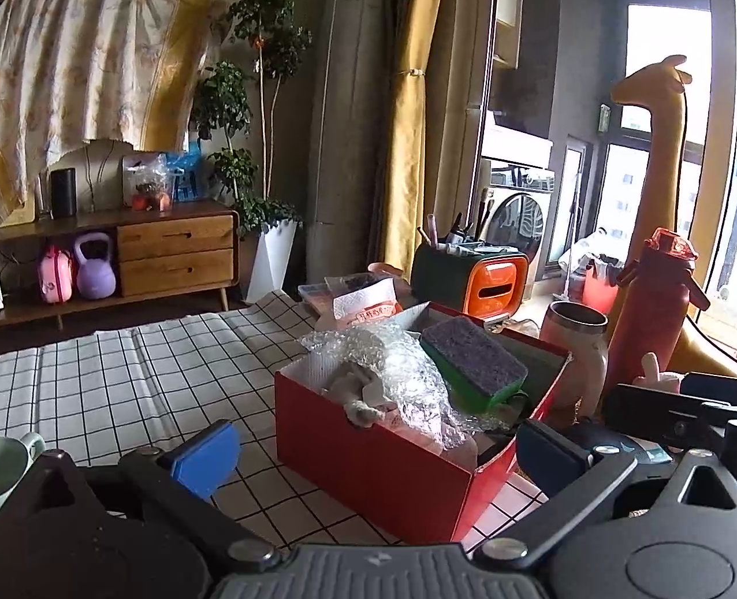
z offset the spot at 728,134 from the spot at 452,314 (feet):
1.0
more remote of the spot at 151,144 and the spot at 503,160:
spot at 503,160
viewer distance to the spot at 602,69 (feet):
7.8
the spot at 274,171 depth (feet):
6.4
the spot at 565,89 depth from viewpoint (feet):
7.4
